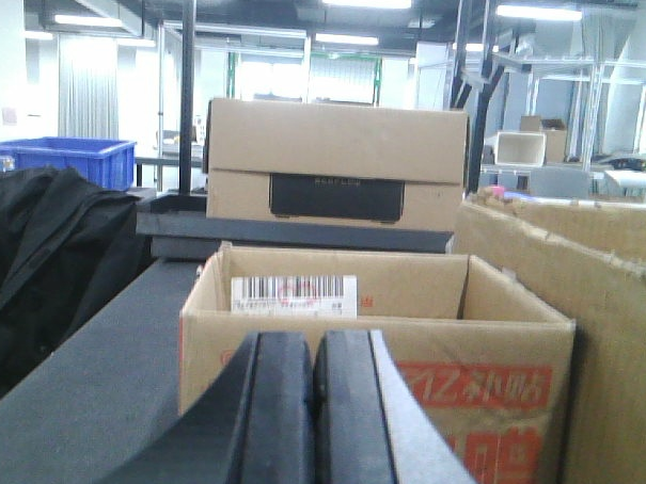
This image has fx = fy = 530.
Checking: how far is the black jacket at column 27, row 271 from my camera right now? Report lengths in cm.
around 93.4 centimeters
how far the surface at column 64, row 380 from the black jacket at column 27, row 271
Report lengths in cm.
around 52.4 centimeters
Estimate depth: the surface at column 237, row 207. Report lengths in cm.
around 94.4 centimeters
What is the distance between the surface at column 237, row 207 and the surface at column 227, row 352, measured point to point? Report lengths in cm.
around 69.8 centimeters
In terms of distance to the camera, which is greater: the surface at column 283, row 432 or the surface at column 630, row 310?
the surface at column 630, row 310
